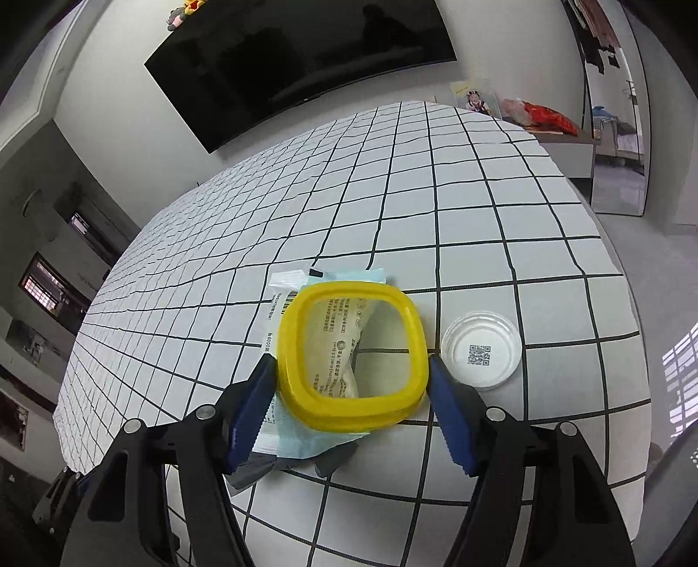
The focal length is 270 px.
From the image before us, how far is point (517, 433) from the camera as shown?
0.06m

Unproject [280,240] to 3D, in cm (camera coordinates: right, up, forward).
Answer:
(-6.9, 5.6, 25.3)

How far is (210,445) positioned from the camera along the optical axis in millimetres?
61

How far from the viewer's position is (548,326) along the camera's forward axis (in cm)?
11.3

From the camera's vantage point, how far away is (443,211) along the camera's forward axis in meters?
0.19

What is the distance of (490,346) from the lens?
0.12 m

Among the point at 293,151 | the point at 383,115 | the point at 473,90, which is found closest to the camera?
the point at 383,115

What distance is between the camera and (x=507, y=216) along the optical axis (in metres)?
0.16

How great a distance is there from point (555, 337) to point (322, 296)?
12.2 centimetres

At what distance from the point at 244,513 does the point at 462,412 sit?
14.3cm

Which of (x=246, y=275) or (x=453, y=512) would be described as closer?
(x=453, y=512)

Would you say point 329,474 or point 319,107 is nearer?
point 329,474

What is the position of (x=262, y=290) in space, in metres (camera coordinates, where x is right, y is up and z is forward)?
(-0.075, 0.006, 0.220)

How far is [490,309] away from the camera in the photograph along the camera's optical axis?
13.3cm

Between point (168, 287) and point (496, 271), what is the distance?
1.308 ft

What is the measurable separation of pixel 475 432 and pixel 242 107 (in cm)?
150.3

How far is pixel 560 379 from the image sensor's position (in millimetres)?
96
